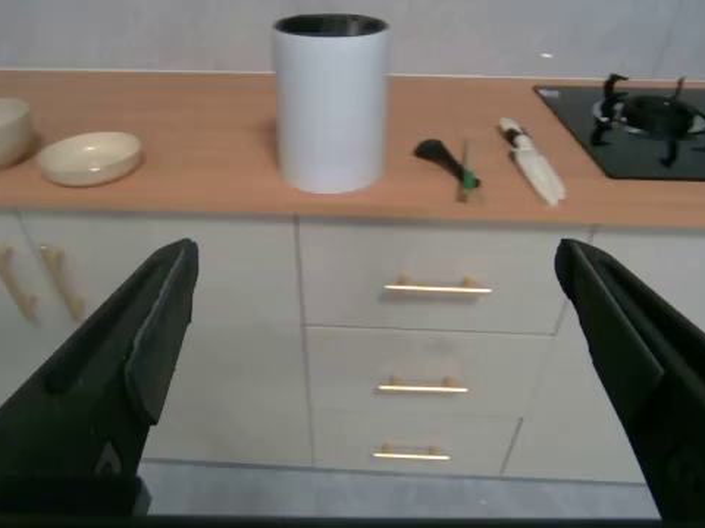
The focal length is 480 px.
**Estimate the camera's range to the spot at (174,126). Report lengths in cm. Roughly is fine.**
78 cm from the camera.

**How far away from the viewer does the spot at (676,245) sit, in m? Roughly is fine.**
I'd estimate 0.61 m.

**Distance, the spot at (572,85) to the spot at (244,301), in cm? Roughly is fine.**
~77 cm

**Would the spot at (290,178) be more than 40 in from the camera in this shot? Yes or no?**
No.

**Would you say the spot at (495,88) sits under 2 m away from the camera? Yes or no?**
Yes.

